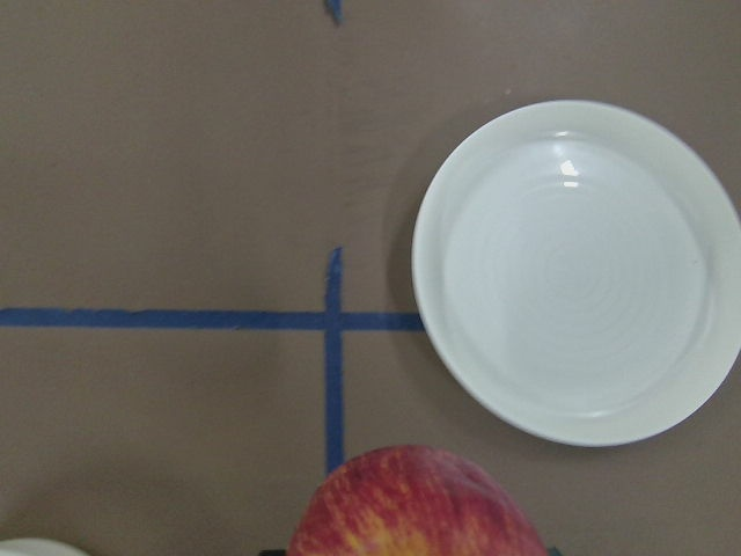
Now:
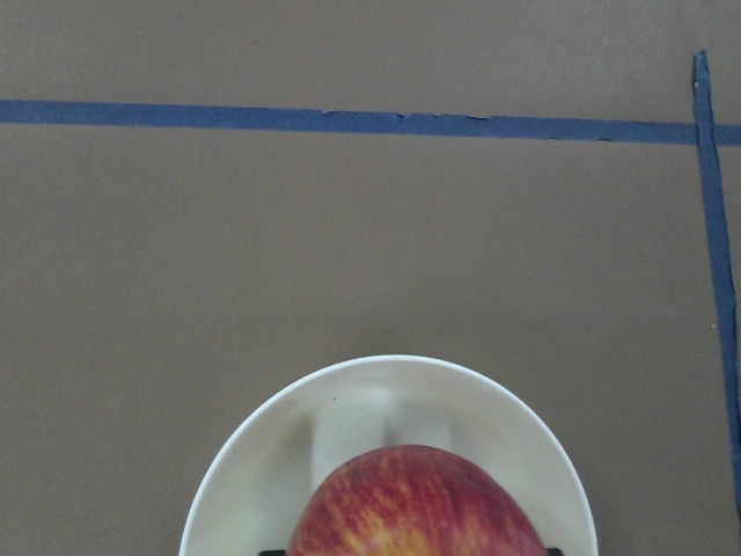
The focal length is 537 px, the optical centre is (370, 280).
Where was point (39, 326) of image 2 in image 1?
out of view
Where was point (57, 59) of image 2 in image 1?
out of view
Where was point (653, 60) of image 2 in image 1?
[289, 260]
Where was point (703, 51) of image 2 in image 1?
[335, 251]
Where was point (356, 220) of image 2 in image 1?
[22, 402]
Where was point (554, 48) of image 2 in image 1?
[203, 251]
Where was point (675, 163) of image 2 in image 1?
[297, 350]
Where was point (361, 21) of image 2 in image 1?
[39, 230]
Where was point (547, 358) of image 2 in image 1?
[170, 514]
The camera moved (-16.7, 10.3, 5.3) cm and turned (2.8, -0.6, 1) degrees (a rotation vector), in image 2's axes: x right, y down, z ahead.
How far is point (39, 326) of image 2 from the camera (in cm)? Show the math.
In image 1: out of view, so can't triangulate
Depth by eye ≈ 20.4 cm
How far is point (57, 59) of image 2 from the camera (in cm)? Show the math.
In image 1: out of view, so can't triangulate
Depth by eye ≈ 21.9 cm
